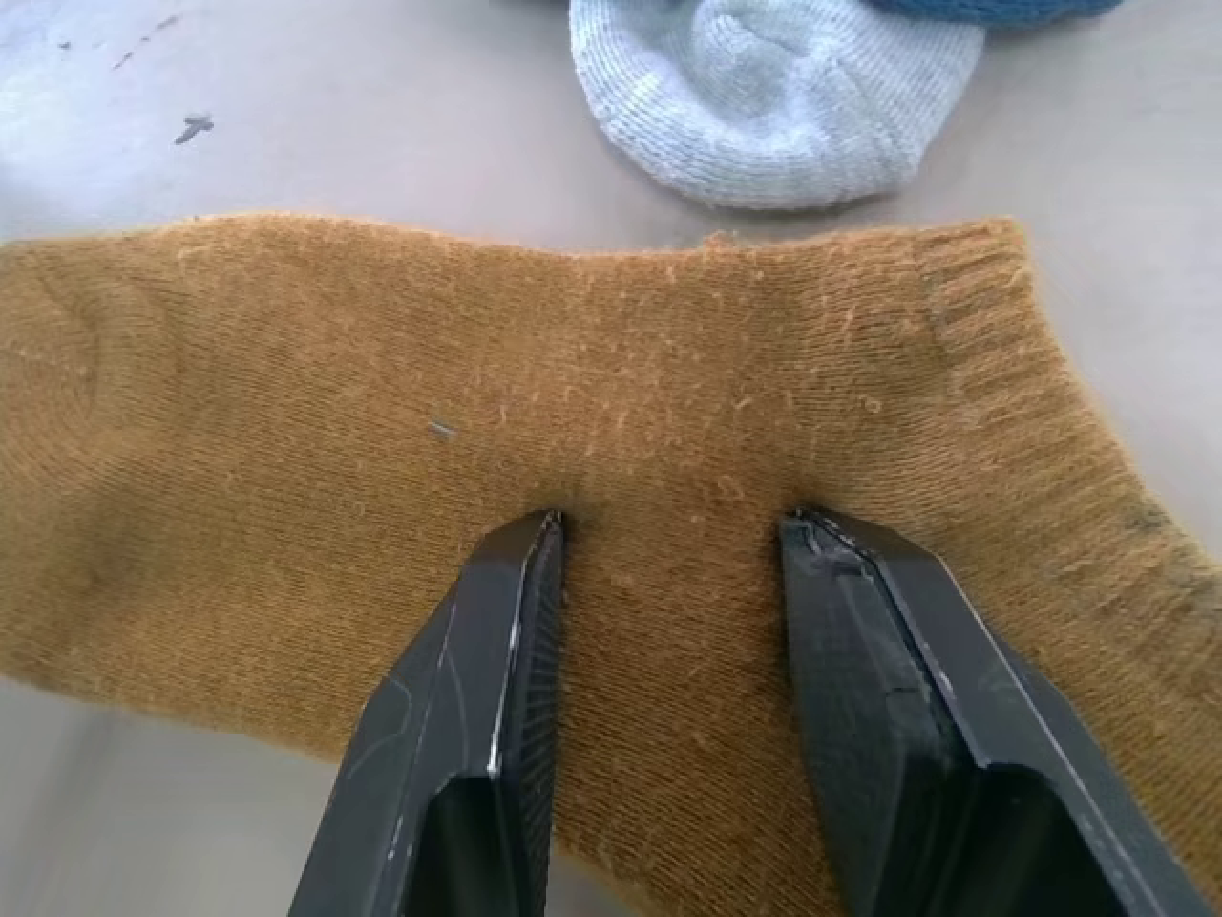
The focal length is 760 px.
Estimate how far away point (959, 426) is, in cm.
9.1
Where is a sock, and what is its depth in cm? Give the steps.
Pixel: (239, 507)
Opposite edges: (607, 878), (614, 256)
Apparent size = √((614 - 607)² + (878 - 256)²) = 622 px
Actual size ≈ 7.8 cm
Depth = focal length · actual size / apparent size = 760 · 7.8 / 622 = 9.5 cm
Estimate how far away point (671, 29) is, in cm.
13.9
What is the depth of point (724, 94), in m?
0.133
